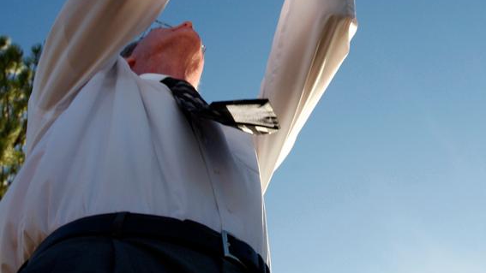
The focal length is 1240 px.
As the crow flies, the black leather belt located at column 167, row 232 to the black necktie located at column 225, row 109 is 0.3 m.
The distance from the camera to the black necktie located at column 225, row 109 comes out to 2.3 m.
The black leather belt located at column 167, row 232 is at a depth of 2.1 m.
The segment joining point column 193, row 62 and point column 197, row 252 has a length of 0.8 m.
